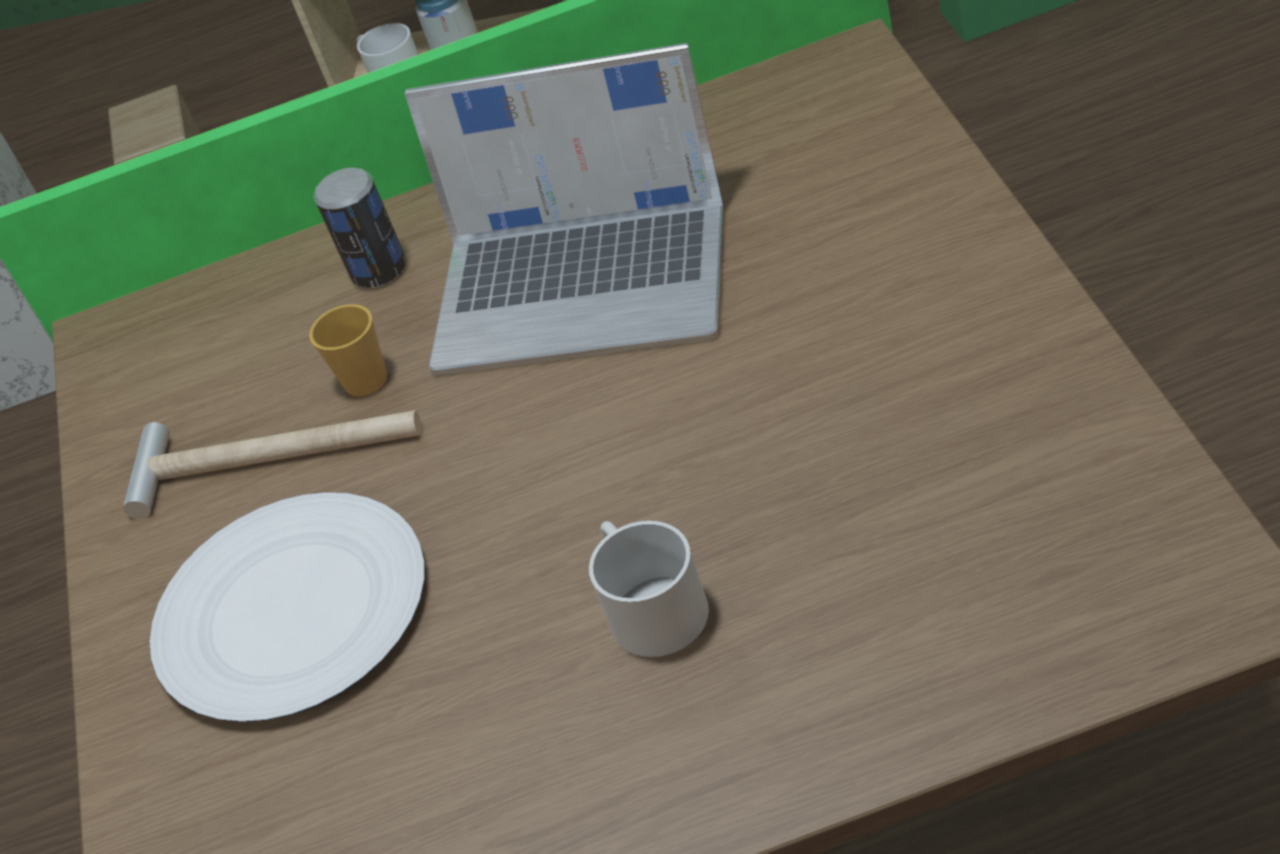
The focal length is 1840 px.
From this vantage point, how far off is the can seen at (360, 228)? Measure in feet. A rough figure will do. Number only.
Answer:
6
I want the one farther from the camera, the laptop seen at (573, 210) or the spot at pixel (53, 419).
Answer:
spot at pixel (53, 419)
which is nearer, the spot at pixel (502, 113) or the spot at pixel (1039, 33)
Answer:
spot at pixel (502, 113)
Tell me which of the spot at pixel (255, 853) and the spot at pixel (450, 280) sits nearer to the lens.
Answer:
spot at pixel (255, 853)
